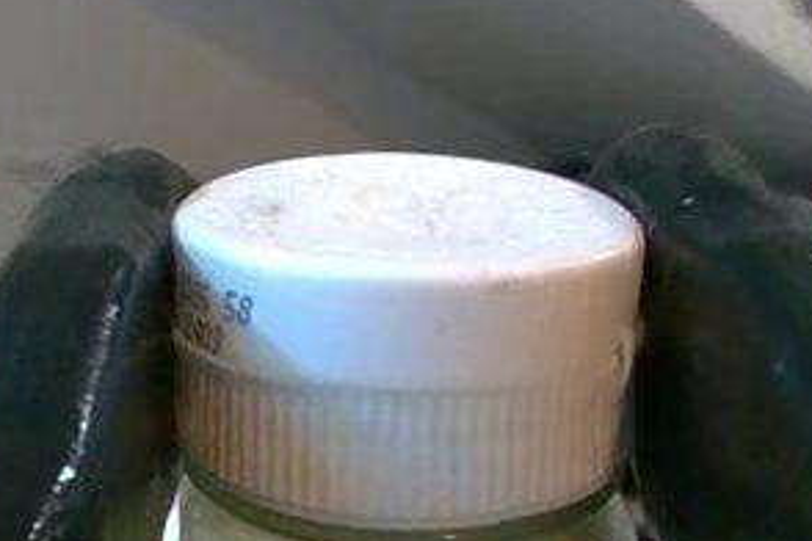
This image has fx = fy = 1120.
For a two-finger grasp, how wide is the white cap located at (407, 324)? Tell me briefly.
Width-wise, the white cap located at (407, 324) comes in at 0.031 metres.
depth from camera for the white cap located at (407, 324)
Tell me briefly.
The white cap located at (407, 324) lies at roughly 0.069 metres from the camera.
